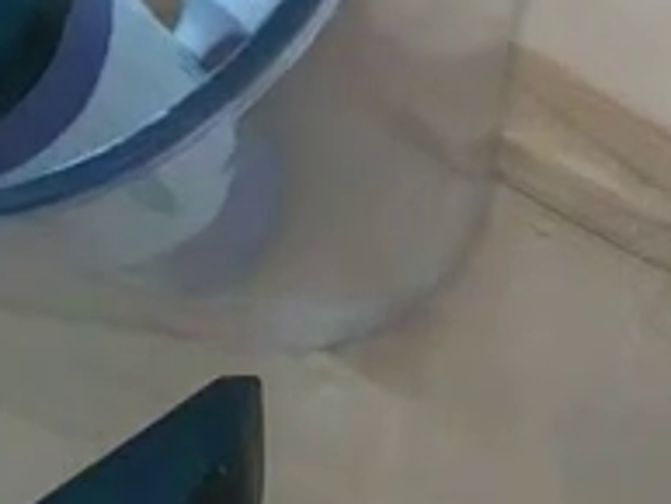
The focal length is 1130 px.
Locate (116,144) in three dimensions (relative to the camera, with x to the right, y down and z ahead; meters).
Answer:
(-0.026, -0.013, 0.139)

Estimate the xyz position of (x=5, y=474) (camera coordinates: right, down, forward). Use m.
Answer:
(-0.053, 0.036, 0.187)

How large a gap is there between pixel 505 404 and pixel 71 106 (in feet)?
0.255

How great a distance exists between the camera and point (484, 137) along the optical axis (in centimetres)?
18.0

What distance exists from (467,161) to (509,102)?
12 millimetres

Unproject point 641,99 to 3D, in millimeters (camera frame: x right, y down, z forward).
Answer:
(48, -24, 175)

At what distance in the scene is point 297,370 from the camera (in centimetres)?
17.9

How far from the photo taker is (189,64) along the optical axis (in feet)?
0.528

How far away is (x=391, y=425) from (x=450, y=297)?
0.022 meters

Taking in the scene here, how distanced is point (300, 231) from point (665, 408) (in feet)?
0.208

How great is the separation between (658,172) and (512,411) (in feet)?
0.140

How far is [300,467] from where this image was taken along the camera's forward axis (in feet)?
0.573

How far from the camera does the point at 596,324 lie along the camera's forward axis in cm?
16.8

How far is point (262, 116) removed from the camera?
192 mm

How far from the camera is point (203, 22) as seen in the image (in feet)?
0.604

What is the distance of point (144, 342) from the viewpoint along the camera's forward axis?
0.613 feet

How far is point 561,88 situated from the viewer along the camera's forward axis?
0.587 ft

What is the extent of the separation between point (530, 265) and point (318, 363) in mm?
36
